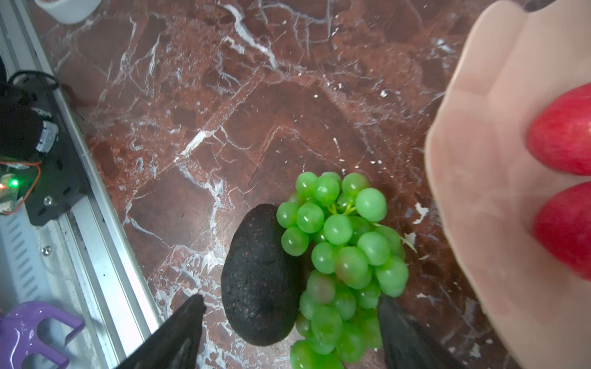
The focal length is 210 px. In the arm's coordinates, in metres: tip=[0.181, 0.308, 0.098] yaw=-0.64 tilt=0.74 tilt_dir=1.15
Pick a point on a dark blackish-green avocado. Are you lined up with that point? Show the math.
Dark blackish-green avocado: at (261, 273)
Going straight down, the gripper lands at: (299, 284)
Gap right in the image: about -0.023 m
Gap up in the image: about 0.007 m
Image right, in the arm's axes = (cos(yaw), sin(yaw)) = (cos(-0.64), sin(-0.64)) = (0.802, -0.597)
Image up, in the arm's axes = (-sin(yaw), cos(yaw)) = (0.597, 0.802)
Move = gap right * image right + gap up * image up = -0.023 * (0.802, -0.597) + 0.007 * (0.597, 0.802) = (-0.014, 0.019) m
Target = tip + move = (0.181, 0.308) + (-0.014, 0.019) = (0.167, 0.327) m
Distance to move = sqrt((-0.014)^2 + 0.019^2) = 0.024 m
Lined up (within 0.02 m)? 0.024 >= 0.02, so no
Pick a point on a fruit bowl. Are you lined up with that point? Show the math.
Fruit bowl: at (526, 57)
Going straight down, the gripper lands at: (299, 284)
Gap right in the image: about 0.165 m
Gap up in the image: about 0.145 m
Image right, in the arm's axes = (cos(yaw), sin(yaw)) = (cos(-0.64), sin(-0.64)) = (0.802, -0.597)
Image up, in the arm's axes = (-sin(yaw), cos(yaw)) = (0.597, 0.802)
Move = gap right * image right + gap up * image up = 0.165 * (0.802, -0.597) + 0.145 * (0.597, 0.802) = (0.219, 0.018) m
Target = tip + move = (0.181, 0.308) + (0.219, 0.018) = (0.400, 0.326) m
Distance to move = sqrt(0.219^2 + 0.018^2) = 0.220 m
Lined up (within 0.02 m)? 0.220 >= 0.02, so no
